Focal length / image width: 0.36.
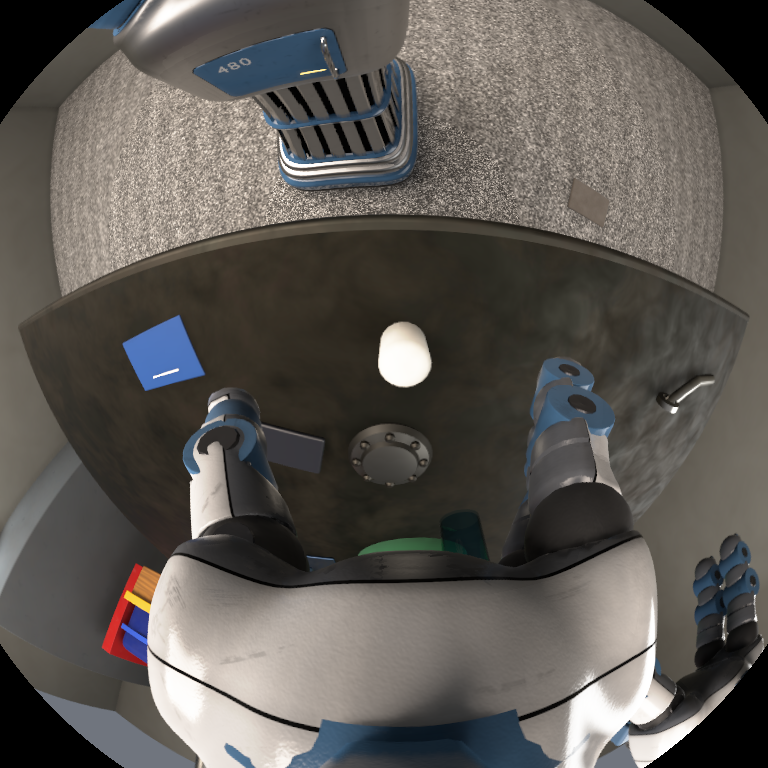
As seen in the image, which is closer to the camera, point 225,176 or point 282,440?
point 282,440

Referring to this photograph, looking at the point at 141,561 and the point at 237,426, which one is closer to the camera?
the point at 237,426

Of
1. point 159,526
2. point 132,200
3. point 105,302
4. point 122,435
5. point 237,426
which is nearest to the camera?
point 237,426

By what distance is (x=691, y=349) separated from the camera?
9.62 inches

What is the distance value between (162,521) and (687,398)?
4.141 feet

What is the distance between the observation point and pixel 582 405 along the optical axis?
0.215 ft

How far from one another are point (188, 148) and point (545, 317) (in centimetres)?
147.6

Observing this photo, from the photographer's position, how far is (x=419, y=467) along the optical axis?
1.103ft

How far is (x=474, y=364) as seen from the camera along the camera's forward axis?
27.8 cm

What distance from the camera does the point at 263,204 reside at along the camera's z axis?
87.5 centimetres

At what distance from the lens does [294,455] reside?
0.344 m

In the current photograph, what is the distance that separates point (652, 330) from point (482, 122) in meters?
1.019

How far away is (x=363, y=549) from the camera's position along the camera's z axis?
1.624ft

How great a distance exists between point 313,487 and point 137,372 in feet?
1.042

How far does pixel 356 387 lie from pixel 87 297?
17.20 inches

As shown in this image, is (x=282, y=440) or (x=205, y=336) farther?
(x=282, y=440)

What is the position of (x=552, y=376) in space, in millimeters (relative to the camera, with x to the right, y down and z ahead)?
(58, -3, 84)

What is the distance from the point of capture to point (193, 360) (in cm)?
28.0

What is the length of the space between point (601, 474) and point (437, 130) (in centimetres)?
117.6

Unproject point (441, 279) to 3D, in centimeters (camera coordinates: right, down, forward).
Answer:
(5.2, -9.4, 23.5)

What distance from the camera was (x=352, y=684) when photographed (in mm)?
16

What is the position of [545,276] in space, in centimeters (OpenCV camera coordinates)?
(15.6, -10.4, 22.6)

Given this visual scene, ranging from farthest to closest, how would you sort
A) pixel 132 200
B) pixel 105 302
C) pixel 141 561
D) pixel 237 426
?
pixel 141 561 → pixel 132 200 → pixel 105 302 → pixel 237 426
